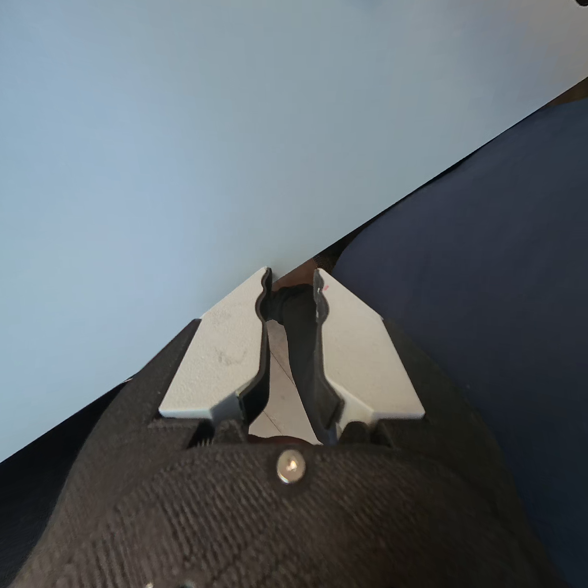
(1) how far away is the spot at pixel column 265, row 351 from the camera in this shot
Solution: 8 cm.
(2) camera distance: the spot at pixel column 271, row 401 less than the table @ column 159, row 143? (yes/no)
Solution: No.
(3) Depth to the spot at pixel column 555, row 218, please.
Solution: 11 cm.
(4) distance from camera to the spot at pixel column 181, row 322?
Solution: 15 cm.
